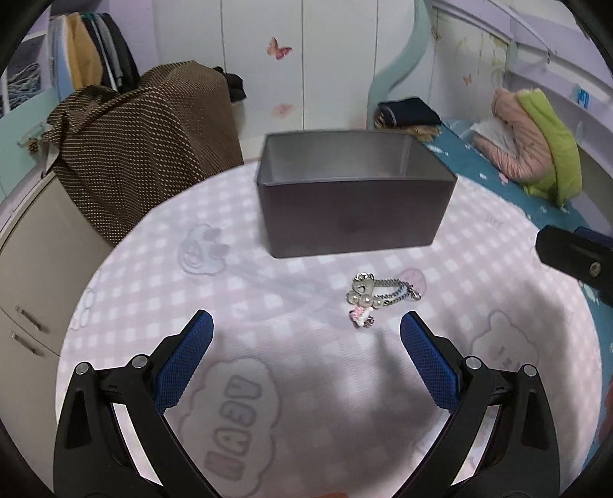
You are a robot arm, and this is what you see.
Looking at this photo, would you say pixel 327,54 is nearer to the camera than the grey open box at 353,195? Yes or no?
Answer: no
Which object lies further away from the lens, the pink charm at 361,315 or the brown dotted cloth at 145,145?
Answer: the brown dotted cloth
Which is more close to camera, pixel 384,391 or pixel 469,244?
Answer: pixel 384,391
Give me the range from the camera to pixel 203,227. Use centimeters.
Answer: about 21.4cm
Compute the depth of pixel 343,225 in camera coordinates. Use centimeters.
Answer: about 16.3cm
